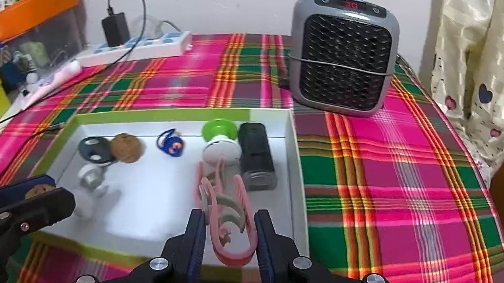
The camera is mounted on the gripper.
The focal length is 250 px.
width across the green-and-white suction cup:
25 mm
